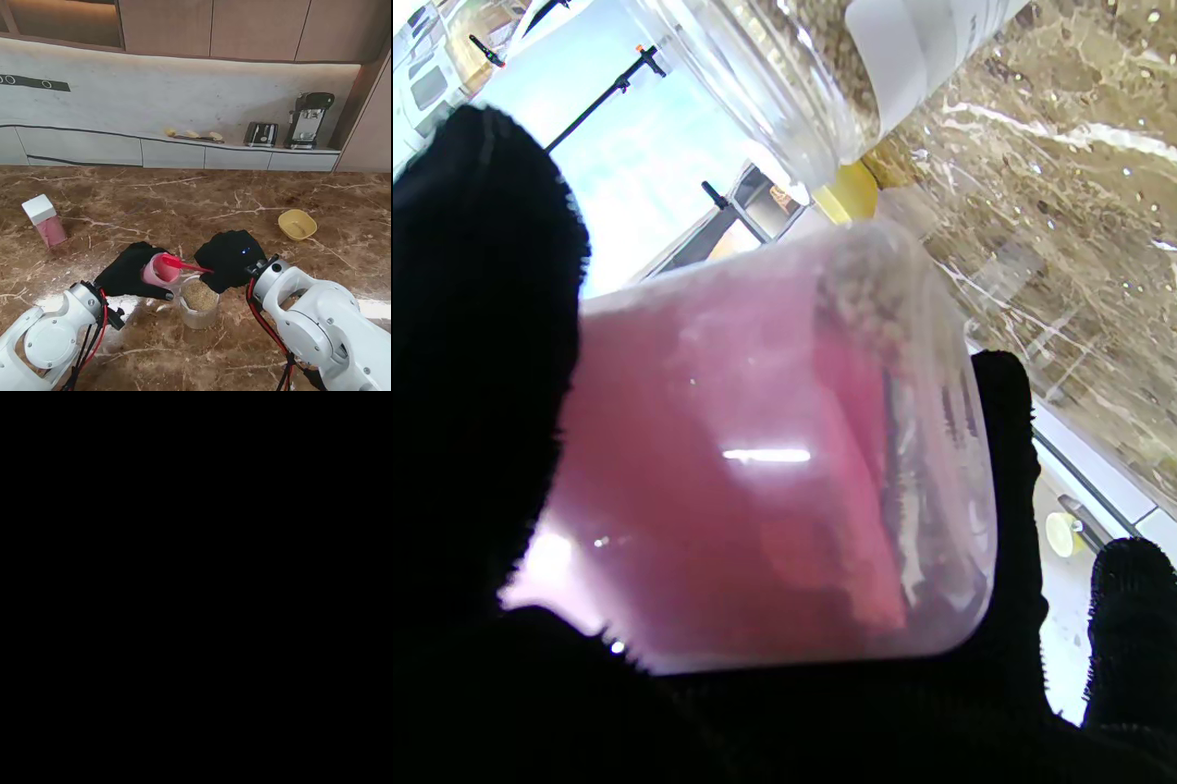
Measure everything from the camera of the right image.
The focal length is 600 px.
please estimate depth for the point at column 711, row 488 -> 0.079m.
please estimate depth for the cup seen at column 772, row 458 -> 0.076m.
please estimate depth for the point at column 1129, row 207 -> 0.205m.
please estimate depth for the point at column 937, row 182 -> 0.345m.
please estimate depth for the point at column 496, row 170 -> 0.066m.
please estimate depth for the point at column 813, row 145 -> 0.125m.
